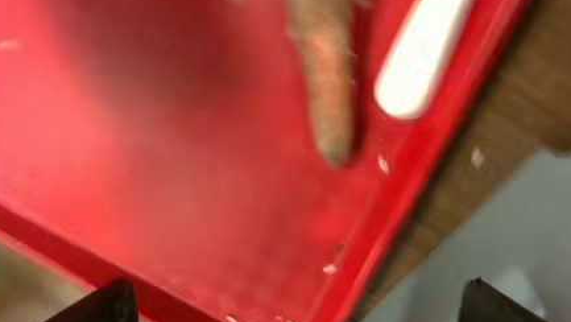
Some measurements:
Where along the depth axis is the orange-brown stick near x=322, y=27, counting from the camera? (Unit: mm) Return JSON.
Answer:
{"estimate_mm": 176}
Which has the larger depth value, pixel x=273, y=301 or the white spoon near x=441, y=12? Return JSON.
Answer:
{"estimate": "pixel x=273, y=301"}
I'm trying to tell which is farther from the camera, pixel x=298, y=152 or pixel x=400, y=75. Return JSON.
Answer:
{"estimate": "pixel x=298, y=152"}
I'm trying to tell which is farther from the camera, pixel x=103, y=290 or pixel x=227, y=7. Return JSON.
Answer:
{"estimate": "pixel x=227, y=7"}
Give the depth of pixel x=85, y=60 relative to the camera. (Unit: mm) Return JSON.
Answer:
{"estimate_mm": 238}
